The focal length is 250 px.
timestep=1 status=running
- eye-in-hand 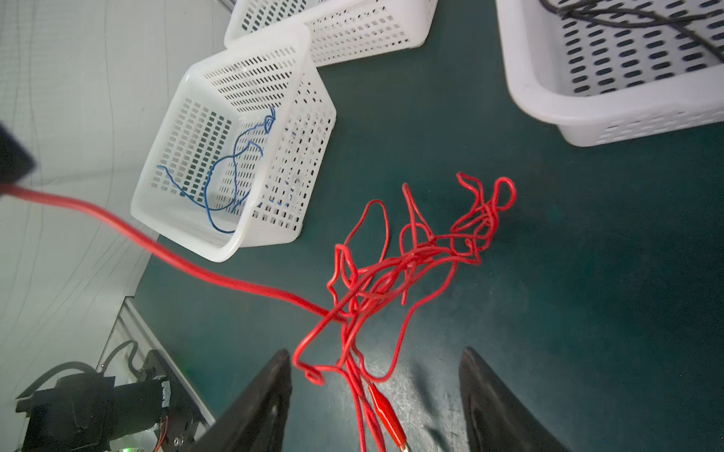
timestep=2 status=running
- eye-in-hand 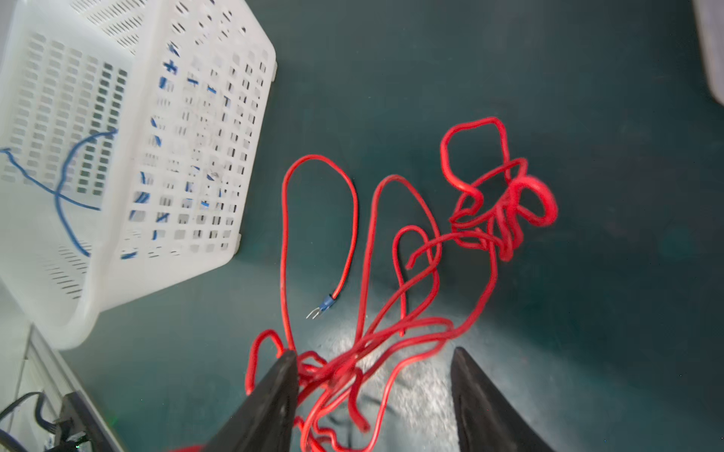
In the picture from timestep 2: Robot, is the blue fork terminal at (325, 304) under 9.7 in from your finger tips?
Yep.
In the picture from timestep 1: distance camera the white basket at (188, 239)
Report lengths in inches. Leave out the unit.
11.4
